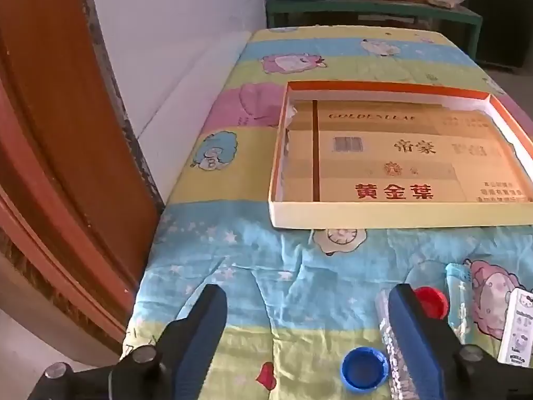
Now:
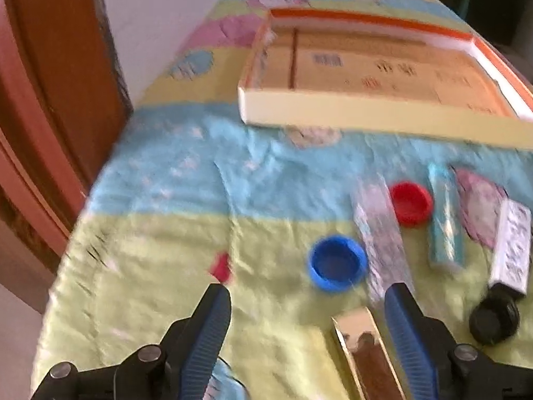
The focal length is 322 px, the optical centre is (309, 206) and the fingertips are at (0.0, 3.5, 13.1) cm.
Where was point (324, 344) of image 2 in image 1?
out of view
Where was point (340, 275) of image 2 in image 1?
[367, 382]
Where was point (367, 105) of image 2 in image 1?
[389, 210]
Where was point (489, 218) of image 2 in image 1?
[500, 309]
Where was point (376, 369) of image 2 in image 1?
out of view
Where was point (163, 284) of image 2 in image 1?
[217, 390]
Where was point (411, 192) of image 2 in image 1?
[430, 296]
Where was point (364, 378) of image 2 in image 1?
out of view
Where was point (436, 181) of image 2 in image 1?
[452, 282]
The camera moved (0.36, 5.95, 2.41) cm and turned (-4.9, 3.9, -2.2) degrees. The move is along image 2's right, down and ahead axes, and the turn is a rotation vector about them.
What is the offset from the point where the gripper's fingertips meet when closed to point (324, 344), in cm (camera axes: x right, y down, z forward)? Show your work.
In image 1: out of view, so can't triangulate
Depth by eye ≈ 15.0 cm
Right of the camera ≈ 0.7 cm
Down from the camera ≈ 6.9 cm
From the fingertips = (right, down, depth) - fingertips = (0.7, 6.9, 15.0) - (0.0, 3.5, 13.1) = (0.7, 3.4, 1.9) cm
Would closing now pinch that exact spot? no
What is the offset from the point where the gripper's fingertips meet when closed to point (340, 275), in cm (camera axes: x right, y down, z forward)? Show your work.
In image 1: (367, 382)
Lens distortion: too large to triangulate
Depth by eye ≈ 17.0 cm
Right of the camera = (x - centre x) · depth / focal length = (340 - 309) · 17.0 / 322 = 1.6 cm
Down from the camera = (y - centre y) · depth / focal length = (275 - 206) · 17.0 / 322 = 3.6 cm
From the fingertips = (right, down, depth) - fingertips = (1.6, 3.6, 17.0) - (0.0, 3.5, 13.1) = (1.6, 0.1, 3.9) cm
Would closing now pinch that exact spot? no
